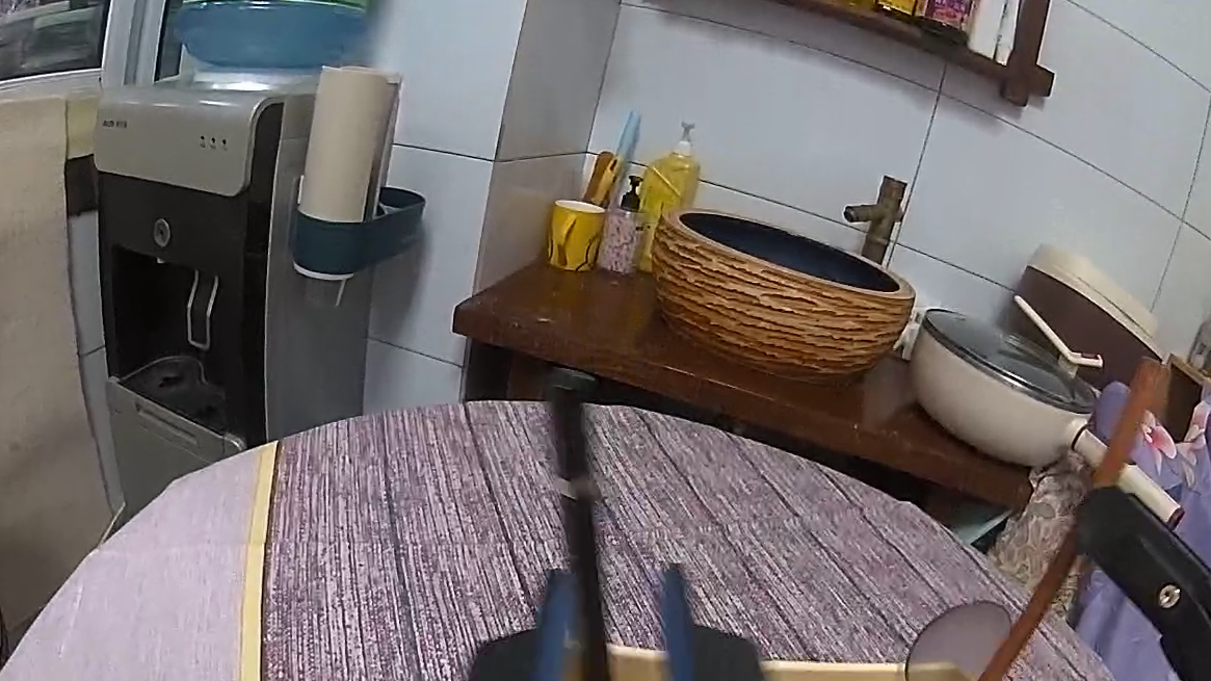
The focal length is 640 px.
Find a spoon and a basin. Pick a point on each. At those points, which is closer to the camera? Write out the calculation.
Spoon: at (950, 645), depth ~ 16.6 cm
Basin: at (779, 296), depth ~ 72.0 cm
Comparison: 16.6 < 72.0
Closer: spoon
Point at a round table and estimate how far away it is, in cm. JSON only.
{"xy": [425, 556], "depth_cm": 38.7}
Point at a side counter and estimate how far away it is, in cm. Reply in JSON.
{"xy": [612, 338], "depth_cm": 79.1}
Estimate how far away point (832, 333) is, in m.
0.74
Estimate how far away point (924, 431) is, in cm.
76.2
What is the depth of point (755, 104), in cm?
100.4
